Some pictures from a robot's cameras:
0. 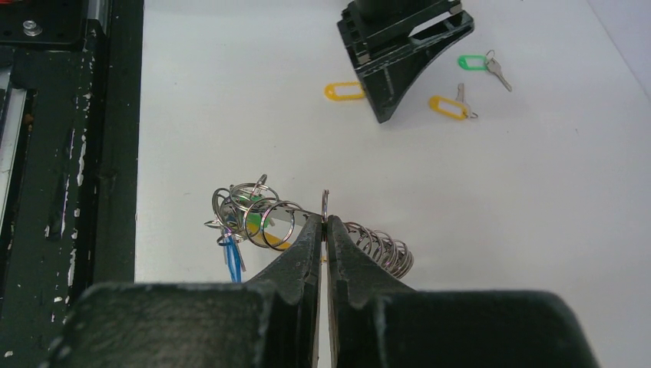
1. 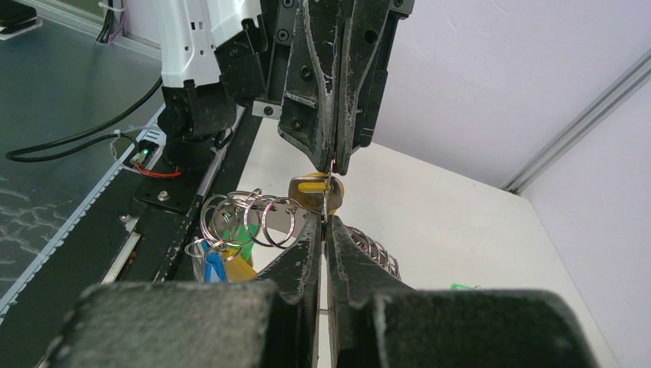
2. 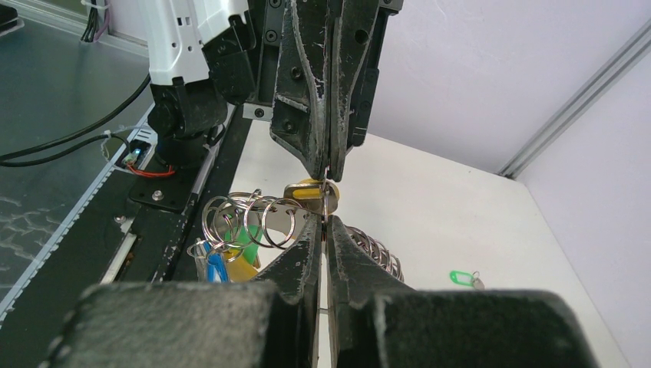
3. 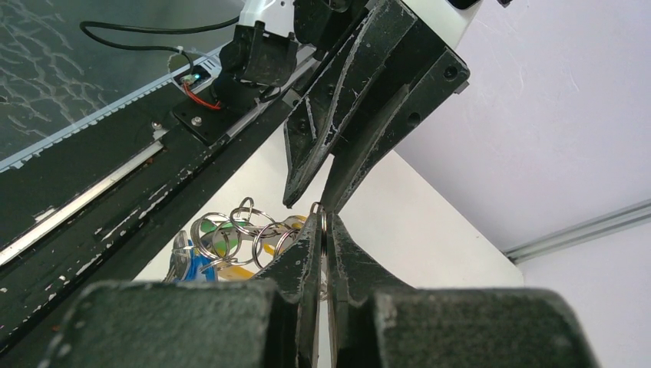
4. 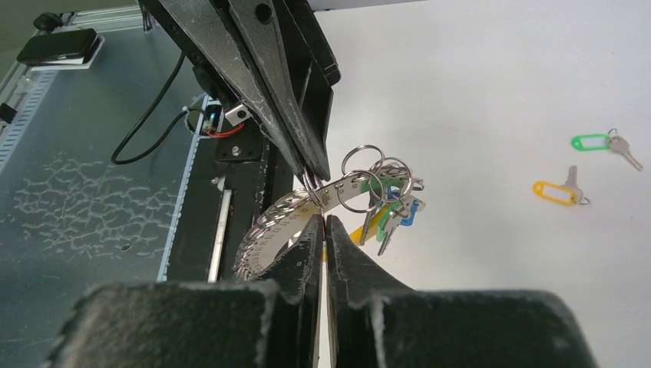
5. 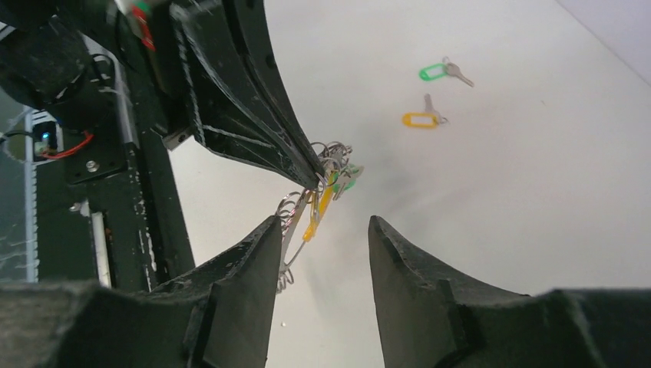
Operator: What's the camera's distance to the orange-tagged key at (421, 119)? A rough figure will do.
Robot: 46 cm
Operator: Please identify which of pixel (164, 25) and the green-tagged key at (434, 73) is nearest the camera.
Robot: pixel (164, 25)
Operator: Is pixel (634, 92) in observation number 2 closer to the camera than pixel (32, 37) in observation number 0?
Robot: no
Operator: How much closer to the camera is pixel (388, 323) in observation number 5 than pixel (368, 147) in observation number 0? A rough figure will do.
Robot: 24 cm
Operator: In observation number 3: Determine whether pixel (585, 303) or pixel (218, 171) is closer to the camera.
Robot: pixel (218, 171)
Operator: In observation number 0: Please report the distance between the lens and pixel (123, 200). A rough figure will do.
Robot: 28 cm
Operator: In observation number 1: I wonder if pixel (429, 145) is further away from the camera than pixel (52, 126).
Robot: yes
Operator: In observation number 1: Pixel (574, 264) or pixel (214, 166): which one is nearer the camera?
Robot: pixel (214, 166)
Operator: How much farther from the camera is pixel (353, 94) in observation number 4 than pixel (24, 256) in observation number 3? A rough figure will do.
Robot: 23 cm
